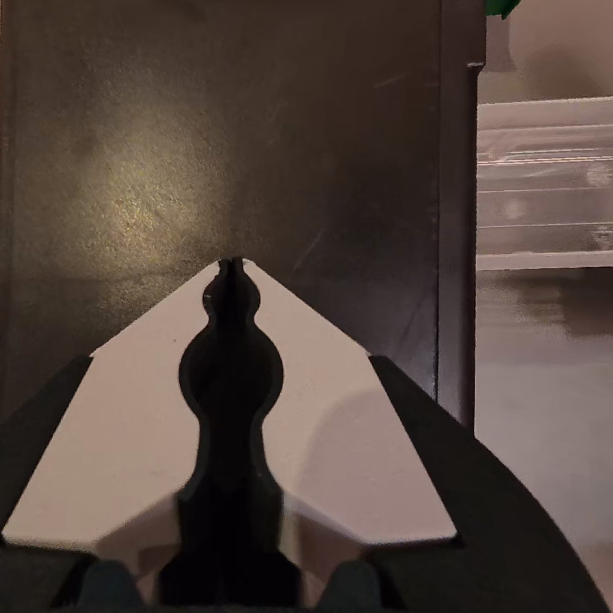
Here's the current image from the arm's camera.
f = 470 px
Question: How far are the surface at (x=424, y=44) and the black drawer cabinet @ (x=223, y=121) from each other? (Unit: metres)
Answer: Approx. 0.068 metres

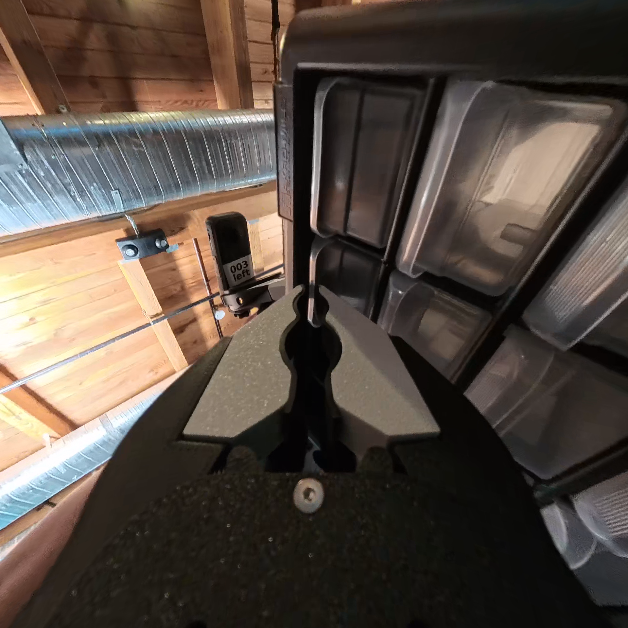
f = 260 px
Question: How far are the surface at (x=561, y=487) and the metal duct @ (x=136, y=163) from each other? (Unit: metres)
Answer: Approx. 1.939 metres

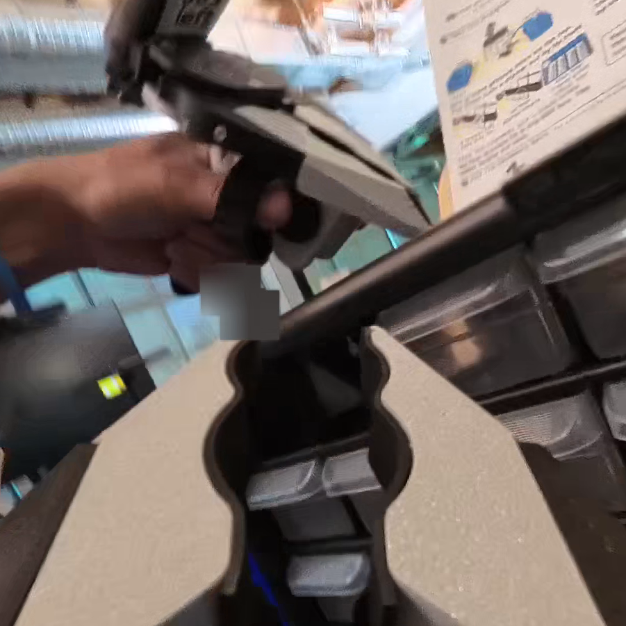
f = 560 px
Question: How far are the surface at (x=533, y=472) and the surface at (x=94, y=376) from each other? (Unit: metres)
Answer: Approx. 4.221 metres

